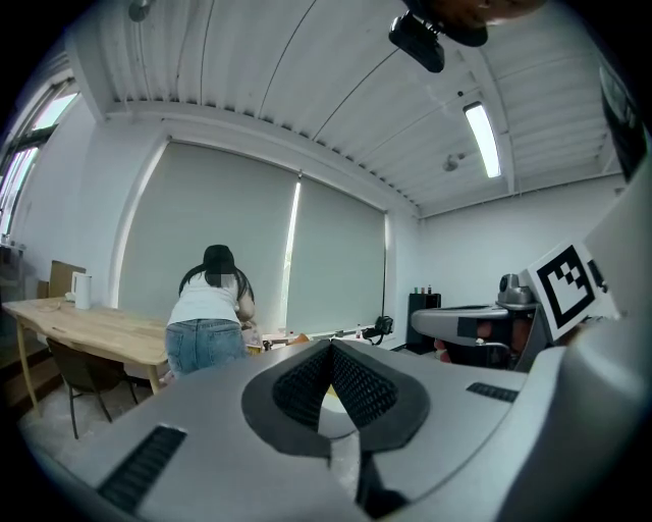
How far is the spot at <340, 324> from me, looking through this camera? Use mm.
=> I'd estimate 2000 millimetres.
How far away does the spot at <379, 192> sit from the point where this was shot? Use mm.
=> Looks like 2340 millimetres.
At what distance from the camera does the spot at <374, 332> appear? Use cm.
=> Estimated at 210.4 centimetres.
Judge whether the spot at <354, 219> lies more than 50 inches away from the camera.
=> Yes
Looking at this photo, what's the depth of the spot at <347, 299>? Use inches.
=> It's about 82.6 inches away.
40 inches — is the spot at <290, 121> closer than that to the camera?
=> No
